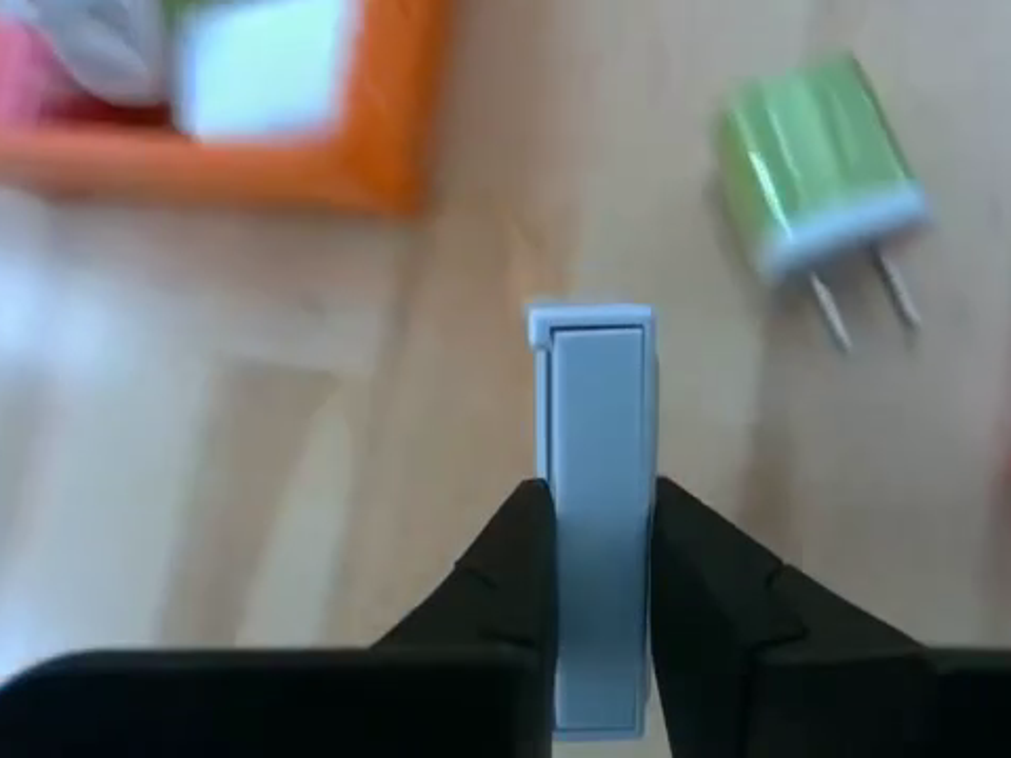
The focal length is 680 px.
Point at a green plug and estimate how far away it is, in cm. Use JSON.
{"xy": [818, 171], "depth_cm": 11.5}
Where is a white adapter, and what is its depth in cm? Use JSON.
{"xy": [595, 506], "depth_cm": 8.9}
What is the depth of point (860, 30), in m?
0.15
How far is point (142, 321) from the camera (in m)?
0.18
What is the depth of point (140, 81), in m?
0.15
